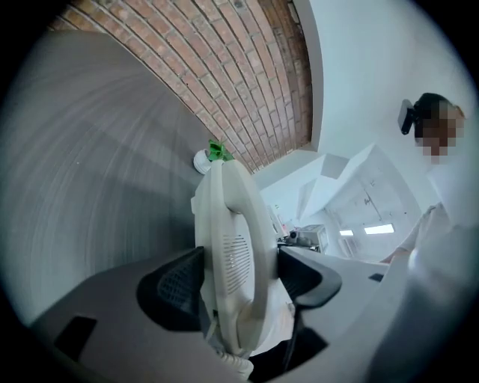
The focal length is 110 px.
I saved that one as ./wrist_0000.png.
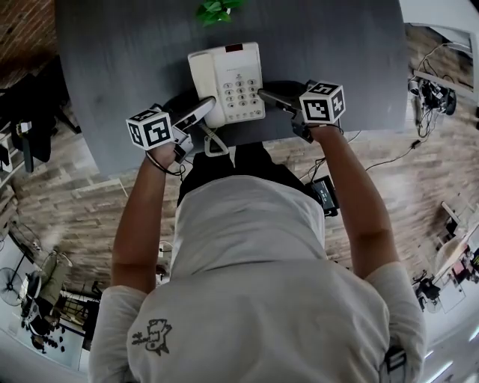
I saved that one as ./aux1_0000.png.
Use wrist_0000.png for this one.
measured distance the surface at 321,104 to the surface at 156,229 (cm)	88
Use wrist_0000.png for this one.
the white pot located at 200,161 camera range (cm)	24
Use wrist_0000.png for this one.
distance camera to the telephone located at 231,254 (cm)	10
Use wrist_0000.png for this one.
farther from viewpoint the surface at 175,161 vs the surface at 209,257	surface at 175,161
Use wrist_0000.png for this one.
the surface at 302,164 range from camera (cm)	88
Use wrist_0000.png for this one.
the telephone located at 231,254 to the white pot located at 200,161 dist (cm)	20
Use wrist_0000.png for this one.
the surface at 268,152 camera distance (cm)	88
